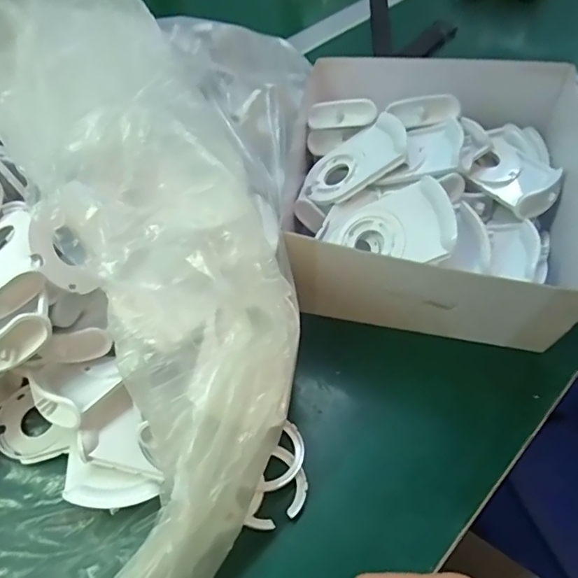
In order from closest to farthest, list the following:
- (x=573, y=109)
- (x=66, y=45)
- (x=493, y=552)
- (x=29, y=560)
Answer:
(x=29, y=560) < (x=66, y=45) < (x=573, y=109) < (x=493, y=552)

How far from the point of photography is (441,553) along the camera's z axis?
0.290 m

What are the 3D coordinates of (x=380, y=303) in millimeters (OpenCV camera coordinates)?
(65, 10, 357)

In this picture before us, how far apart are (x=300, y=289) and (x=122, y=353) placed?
14.4 centimetres

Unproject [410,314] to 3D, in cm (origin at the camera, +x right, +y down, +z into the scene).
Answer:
(8.6, 1.8, 35.9)

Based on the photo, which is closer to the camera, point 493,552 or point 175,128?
point 175,128

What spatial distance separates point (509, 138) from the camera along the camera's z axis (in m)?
0.413

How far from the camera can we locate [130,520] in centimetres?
29.9

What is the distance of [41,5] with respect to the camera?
363 millimetres

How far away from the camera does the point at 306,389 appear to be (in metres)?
0.352

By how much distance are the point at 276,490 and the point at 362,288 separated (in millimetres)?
141

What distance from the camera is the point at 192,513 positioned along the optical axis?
24.1cm

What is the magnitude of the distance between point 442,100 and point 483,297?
0.558 ft

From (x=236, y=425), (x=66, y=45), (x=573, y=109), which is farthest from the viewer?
(x=573, y=109)

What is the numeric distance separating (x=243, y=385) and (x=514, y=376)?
0.218 m

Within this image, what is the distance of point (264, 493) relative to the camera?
30.7 centimetres

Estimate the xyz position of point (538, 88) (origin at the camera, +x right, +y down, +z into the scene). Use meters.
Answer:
(0.197, -0.158, 0.399)

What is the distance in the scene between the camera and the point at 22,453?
32.2 cm

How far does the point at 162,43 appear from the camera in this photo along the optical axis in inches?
12.96

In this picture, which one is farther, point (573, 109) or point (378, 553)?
point (573, 109)

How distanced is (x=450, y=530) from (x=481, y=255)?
0.173 metres

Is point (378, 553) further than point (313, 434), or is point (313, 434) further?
point (313, 434)

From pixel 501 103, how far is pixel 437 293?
208 mm
